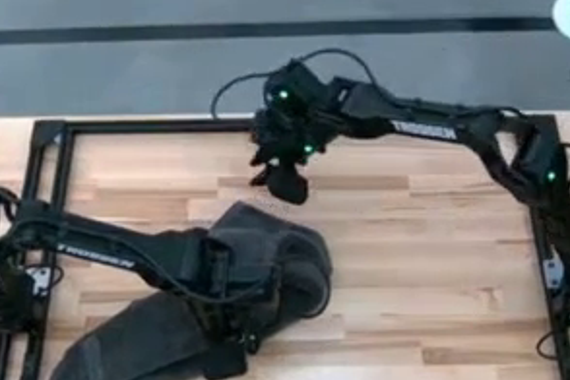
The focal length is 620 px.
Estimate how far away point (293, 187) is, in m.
0.954
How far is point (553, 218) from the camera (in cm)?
81.7
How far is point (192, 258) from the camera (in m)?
0.743
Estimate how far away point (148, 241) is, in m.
0.729
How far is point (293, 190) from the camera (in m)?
0.951
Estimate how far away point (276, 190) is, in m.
0.943
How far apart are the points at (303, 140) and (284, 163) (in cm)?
5.7
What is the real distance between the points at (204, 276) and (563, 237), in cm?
48.8
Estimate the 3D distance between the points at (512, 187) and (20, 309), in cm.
70.0
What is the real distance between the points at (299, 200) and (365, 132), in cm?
16.6
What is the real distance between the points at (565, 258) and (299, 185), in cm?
40.3
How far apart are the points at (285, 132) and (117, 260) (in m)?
0.356
